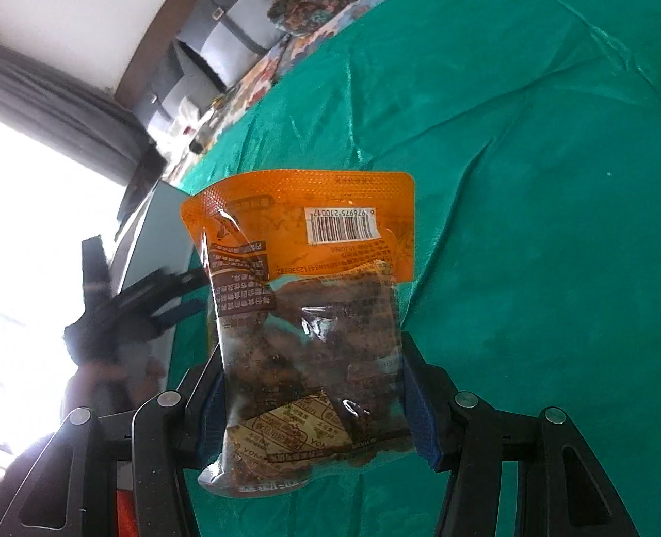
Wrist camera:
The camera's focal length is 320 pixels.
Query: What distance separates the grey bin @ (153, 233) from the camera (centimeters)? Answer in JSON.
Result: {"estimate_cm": 46.7}
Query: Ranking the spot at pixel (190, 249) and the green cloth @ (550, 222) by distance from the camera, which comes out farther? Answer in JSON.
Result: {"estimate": "spot at pixel (190, 249)"}
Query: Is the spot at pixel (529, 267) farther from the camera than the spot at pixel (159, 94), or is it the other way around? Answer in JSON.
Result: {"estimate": "spot at pixel (159, 94)"}
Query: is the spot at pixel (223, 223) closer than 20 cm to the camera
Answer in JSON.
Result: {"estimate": true}
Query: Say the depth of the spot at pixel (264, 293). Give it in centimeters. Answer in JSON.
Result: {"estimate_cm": 9.8}
